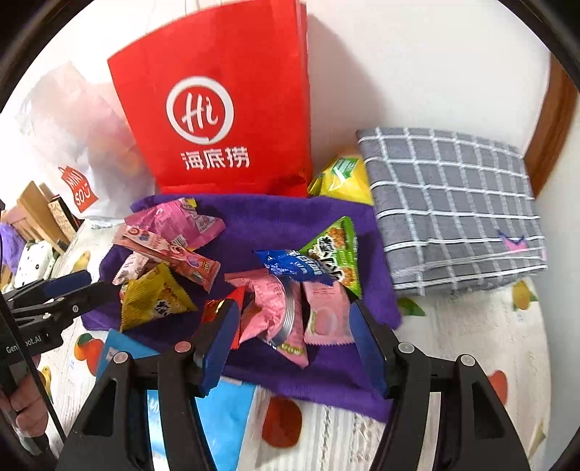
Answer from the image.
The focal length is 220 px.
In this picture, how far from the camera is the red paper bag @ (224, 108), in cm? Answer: 19.1 centimetres
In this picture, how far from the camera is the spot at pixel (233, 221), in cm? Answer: 29.0 centimetres
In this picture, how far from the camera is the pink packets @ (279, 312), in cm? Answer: 17.0 centimetres
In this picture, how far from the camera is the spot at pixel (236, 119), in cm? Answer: 20.1 centimetres
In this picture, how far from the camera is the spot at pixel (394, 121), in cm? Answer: 28.1 centimetres
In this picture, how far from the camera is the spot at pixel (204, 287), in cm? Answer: 22.4 centimetres
